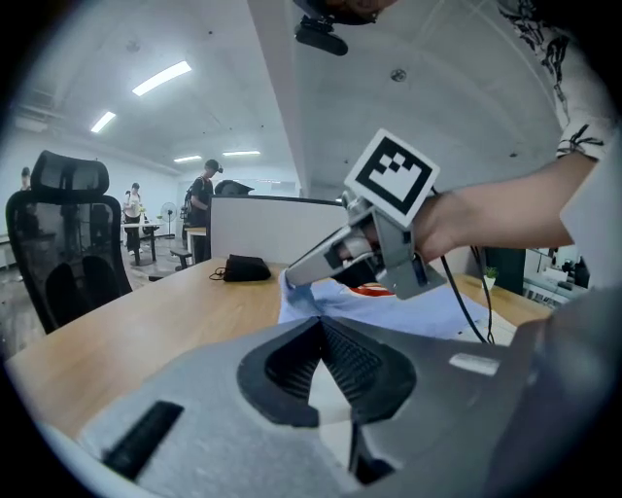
(1) At what distance from the camera does the point at (283, 177) appear? Measure in cm. Number only.
Solution: 472.0
(2) distance from camera to the point at (422, 319)? Measure in cm. Number only.
Solution: 21.2
(3) Please report the distance between the lens and the point at (307, 260). Measure in cm. Number only.
Solution: 15.3
